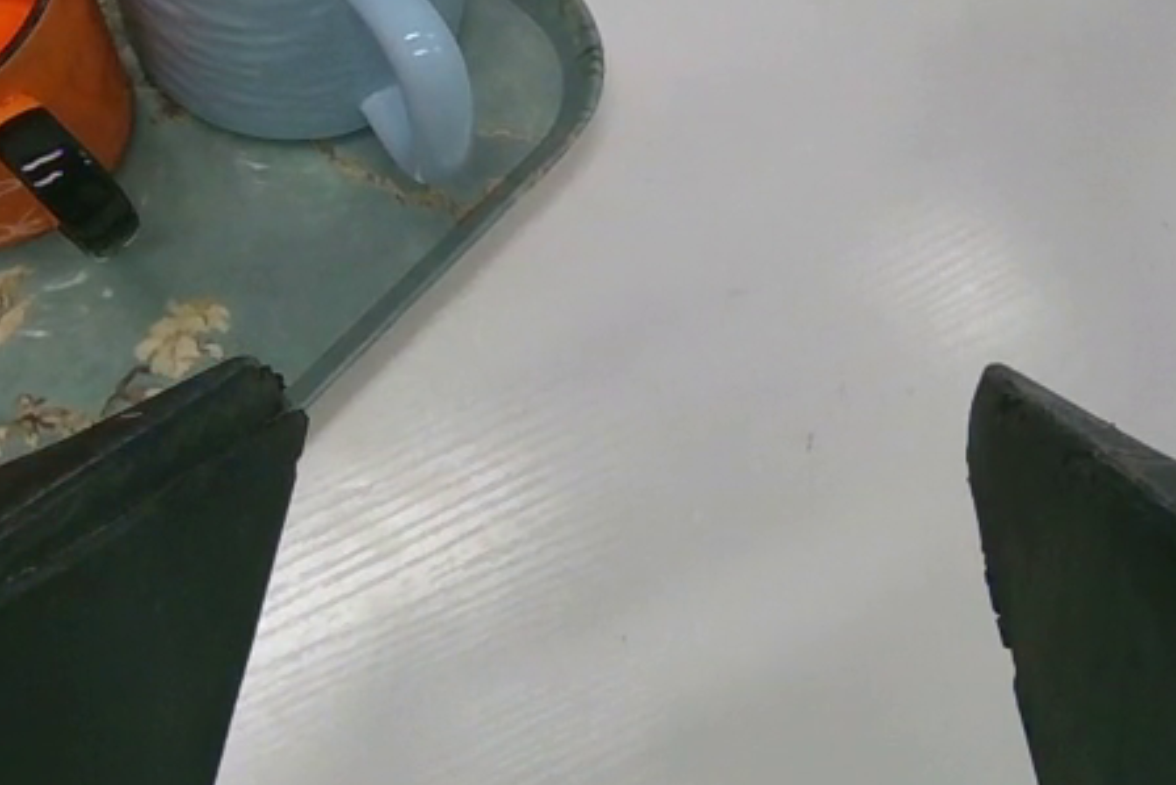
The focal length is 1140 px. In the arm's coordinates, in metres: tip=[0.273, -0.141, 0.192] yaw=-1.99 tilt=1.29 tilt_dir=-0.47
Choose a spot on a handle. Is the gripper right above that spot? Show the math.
Handle: pixel (418, 111)
Spot straight below the gripper: (541, 562)
Gap right in the picture ≈ -0.040 m
Gap up in the picture ≈ 0.099 m
Picture right, in the arm's axes = (cos(yaw), sin(yaw)) = (cos(-1.99), sin(-1.99)) = (-0.407, -0.913)
Picture up, in the arm's axes = (-sin(yaw), cos(yaw)) = (0.913, -0.407)
Move = gap right * picture right + gap up * picture up = -0.040 * (-0.407, -0.913) + 0.099 * (0.913, -0.407) = (0.107, -0.004) m
Goal = tip + move = (0.273, -0.141) + (0.107, -0.004) = (0.380, -0.145) m
Distance to move = sqrt(0.107^2 + (-0.004)^2) = 0.107 m
Lined up (within 0.02 m)? 0.107 >= 0.02, so no
